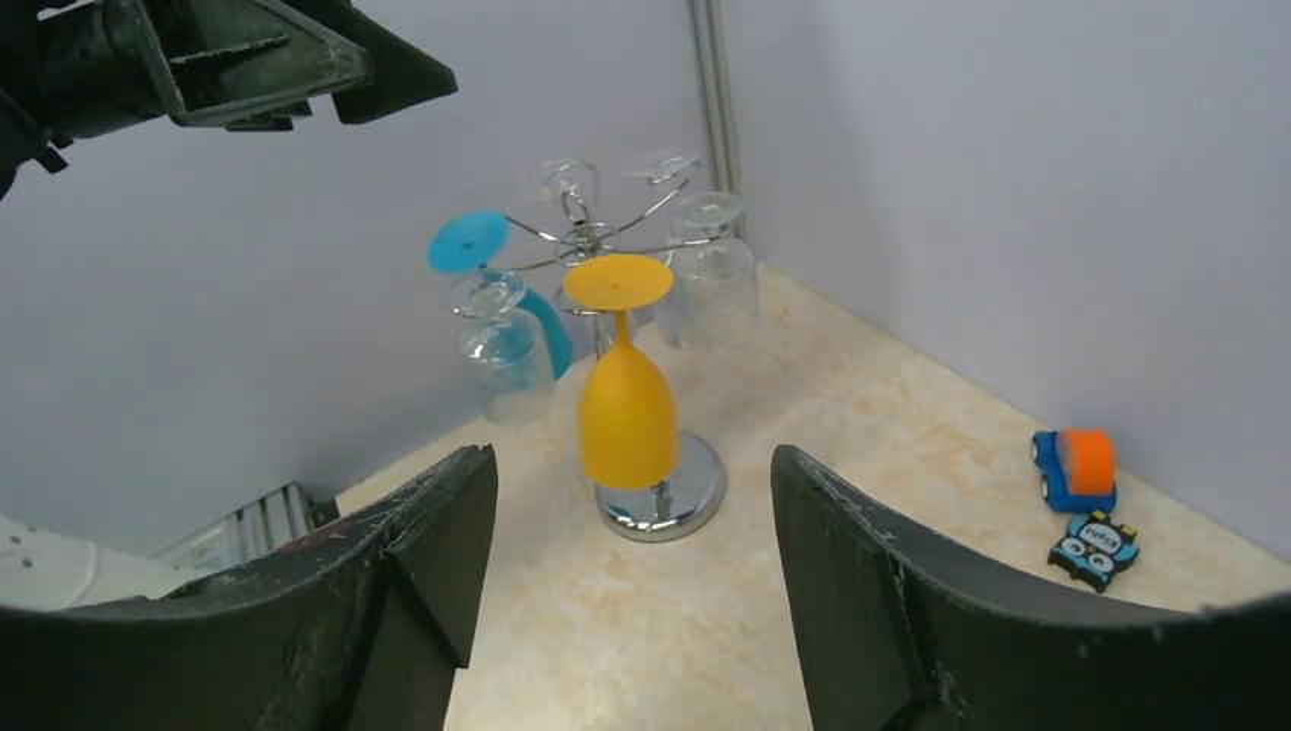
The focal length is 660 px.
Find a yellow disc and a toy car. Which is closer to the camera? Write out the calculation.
Yellow disc: at (615, 282), depth ≈ 45.7 cm
Toy car: at (1074, 456), depth ≈ 59.4 cm
Comparison: 45.7 < 59.4
Closer to the camera: yellow disc
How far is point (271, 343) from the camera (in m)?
0.767
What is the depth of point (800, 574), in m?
0.122
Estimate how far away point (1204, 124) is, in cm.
46.3
